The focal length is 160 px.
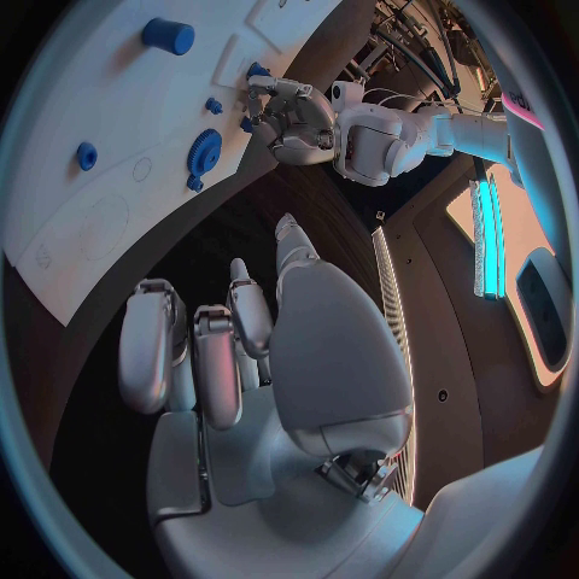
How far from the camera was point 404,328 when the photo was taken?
53.71 inches

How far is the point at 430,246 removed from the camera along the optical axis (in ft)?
5.182

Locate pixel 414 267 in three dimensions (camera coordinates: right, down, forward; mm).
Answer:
(1611, -218, 1648)

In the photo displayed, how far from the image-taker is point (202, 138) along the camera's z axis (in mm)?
162

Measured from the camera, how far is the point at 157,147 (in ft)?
0.374

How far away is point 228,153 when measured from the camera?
0.864ft

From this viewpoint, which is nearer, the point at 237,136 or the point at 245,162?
the point at 237,136

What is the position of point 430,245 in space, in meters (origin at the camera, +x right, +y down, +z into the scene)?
(1.874, -0.451, 1.584)

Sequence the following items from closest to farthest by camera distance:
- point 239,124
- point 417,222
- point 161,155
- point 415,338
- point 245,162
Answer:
point 161,155 → point 239,124 → point 245,162 → point 415,338 → point 417,222

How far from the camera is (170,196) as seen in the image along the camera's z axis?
189mm

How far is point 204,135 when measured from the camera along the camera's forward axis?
0.163 metres

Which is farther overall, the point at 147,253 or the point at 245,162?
the point at 245,162

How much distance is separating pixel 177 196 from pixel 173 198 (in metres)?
0.011

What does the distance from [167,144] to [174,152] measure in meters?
0.020

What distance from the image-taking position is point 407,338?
1302 mm

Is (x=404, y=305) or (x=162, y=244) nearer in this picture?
(x=162, y=244)

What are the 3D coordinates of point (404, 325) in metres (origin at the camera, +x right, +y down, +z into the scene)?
(1.229, 0.296, 1.394)

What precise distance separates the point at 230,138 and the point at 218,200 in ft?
0.627

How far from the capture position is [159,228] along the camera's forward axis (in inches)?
8.71

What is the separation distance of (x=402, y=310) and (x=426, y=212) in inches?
59.01

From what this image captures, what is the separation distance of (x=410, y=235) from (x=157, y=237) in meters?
2.724

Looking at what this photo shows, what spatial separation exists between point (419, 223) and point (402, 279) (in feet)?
2.982

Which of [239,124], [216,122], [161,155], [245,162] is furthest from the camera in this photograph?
[245,162]
